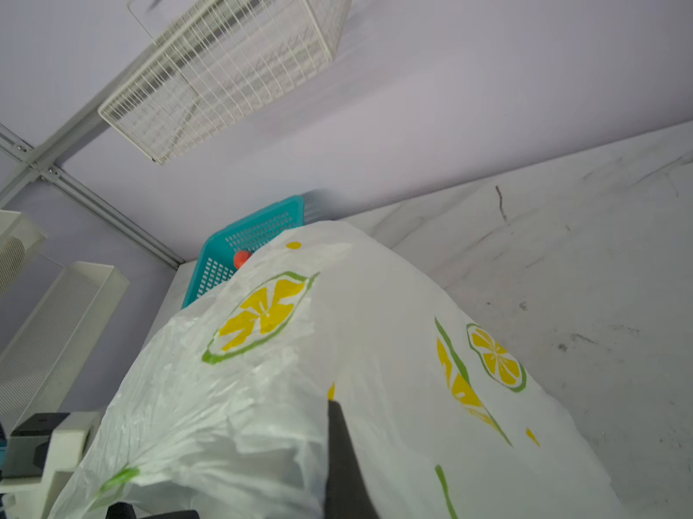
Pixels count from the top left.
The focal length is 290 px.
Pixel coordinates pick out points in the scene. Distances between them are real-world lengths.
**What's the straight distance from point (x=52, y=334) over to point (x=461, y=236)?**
31.7 inches

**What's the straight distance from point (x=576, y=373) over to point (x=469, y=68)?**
14.4 inches

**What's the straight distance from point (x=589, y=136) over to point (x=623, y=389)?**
13.3 inches

